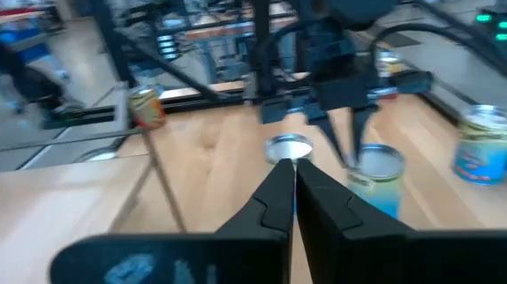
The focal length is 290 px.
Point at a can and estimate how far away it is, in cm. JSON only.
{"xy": [488, 128], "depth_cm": 38.3}
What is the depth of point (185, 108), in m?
0.796
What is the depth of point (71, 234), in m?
0.236
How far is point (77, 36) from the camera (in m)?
5.177
